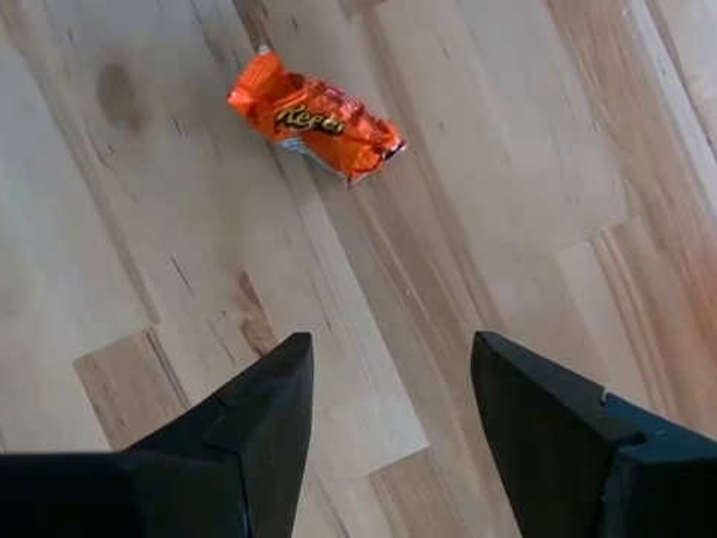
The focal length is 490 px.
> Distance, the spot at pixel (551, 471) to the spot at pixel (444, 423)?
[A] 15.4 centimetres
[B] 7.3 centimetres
[A] 15.4 centimetres
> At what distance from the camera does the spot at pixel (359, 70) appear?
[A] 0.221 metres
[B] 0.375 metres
[A] 0.221 metres
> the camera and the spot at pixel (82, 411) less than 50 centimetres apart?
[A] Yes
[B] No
[A] Yes
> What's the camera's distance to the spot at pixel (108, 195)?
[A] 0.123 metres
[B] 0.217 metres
[B] 0.217 metres
